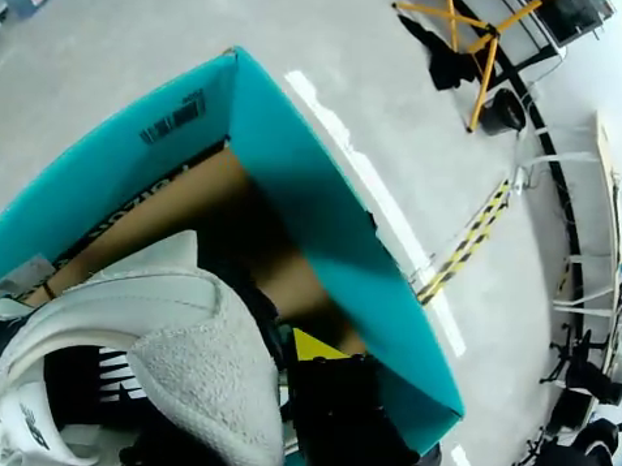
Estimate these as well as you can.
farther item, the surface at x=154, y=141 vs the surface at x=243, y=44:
the surface at x=243, y=44
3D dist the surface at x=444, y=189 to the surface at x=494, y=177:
0.54 m
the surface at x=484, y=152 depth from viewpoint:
1.45 m
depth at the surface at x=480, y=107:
1.33 m
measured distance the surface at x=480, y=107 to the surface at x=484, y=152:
0.29 m
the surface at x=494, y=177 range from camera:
1.48 m
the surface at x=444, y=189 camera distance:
1.31 m
